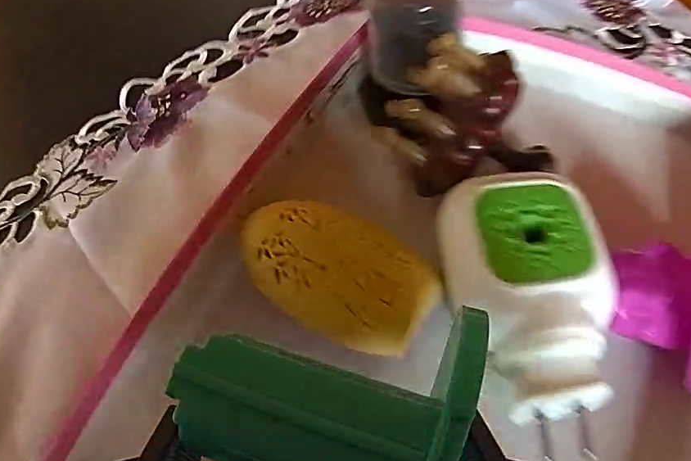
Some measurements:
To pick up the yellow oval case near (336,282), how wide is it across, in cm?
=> 4.2 centimeters
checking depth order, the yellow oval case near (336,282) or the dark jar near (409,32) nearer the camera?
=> the yellow oval case
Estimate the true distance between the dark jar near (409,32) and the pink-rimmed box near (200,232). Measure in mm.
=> 121 millimeters
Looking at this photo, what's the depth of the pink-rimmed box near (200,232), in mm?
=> 179 millimeters
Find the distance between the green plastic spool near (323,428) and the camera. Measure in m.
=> 0.093 meters
